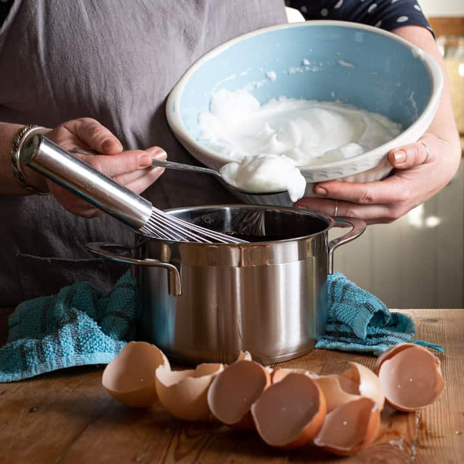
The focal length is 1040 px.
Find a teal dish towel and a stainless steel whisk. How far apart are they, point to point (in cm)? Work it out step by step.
Teal dish towel: at (363, 321), depth: about 91.0 cm
Stainless steel whisk: at (112, 196), depth: about 82.1 cm
Difference across the image: about 23.6 cm
Depth difference = 91.0 - 82.1 = 8.9 cm
Distance = sqrt(difference across the image^2 + depth difference^2) = sqrt(23.6^2 + 8.9^2) = 25.2 cm
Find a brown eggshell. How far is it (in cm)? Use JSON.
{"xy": [290, 412], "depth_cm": 73.3}
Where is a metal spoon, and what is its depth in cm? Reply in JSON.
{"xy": [206, 170], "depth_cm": 93.0}
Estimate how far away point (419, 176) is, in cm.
101.6
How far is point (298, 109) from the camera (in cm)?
110.9
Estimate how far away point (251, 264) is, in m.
0.833
